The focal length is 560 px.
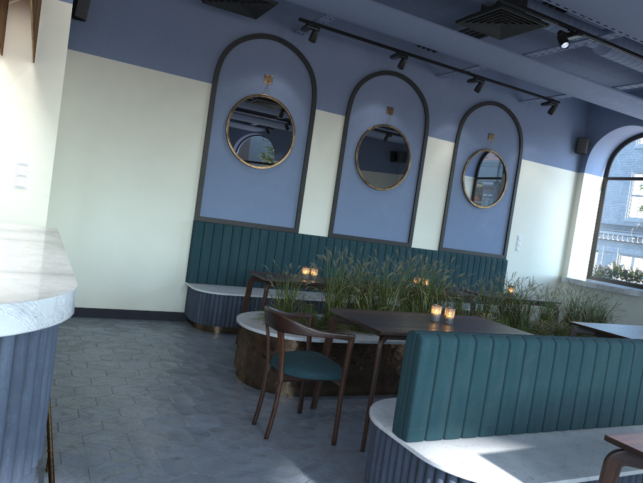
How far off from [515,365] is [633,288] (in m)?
6.40

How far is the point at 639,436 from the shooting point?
2119 mm

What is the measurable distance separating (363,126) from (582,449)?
5078 mm

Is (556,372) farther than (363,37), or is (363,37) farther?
(363,37)

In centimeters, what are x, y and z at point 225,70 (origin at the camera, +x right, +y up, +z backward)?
(-107, 191, -624)

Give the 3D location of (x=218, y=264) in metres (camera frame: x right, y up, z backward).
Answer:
(-1.18, -0.26, -6.37)

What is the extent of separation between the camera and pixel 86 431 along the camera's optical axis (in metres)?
3.19

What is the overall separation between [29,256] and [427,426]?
1.85 meters

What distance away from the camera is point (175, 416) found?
3583 mm

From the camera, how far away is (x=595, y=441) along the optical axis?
2909mm

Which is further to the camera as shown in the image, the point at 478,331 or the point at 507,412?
the point at 478,331

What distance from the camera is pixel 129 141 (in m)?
5.86

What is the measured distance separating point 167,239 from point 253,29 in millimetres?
2572

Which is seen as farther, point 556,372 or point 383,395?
point 383,395

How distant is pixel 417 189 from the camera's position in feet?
24.8

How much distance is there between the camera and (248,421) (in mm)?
3674

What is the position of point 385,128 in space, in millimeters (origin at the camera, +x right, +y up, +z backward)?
(830, 1468, -7252)

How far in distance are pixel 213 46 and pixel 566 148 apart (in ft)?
19.0

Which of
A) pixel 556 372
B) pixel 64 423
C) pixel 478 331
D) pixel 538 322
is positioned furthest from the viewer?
pixel 538 322

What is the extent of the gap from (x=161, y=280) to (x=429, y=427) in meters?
4.28

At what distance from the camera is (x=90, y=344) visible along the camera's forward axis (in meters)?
4.88

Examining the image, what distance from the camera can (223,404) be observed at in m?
3.93

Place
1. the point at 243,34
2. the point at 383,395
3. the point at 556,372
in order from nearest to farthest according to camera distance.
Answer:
the point at 556,372, the point at 383,395, the point at 243,34
